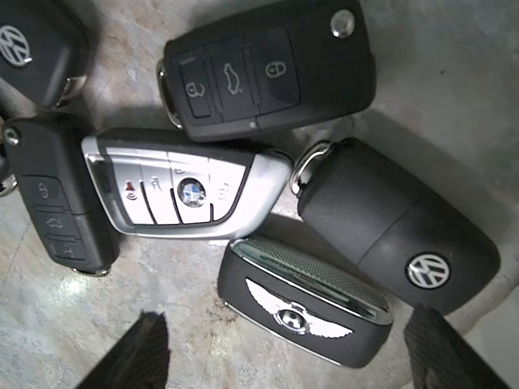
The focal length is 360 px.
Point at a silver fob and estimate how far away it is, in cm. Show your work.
Location: (177, 188)
Edge pixels: (92, 179), (281, 192)
Apparent size = √((281 − 92)² + (192 − 179)²) = 189 px
True size ≈ 7.1 cm
Distance = focal length × true size ÷ apparent size = 360 × 7.1 ÷ 189 = 13.5 cm
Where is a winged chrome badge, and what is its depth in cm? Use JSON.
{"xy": [290, 314], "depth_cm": 13.0}
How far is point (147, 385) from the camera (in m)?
0.086
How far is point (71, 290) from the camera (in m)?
0.172
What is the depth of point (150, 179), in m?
0.125
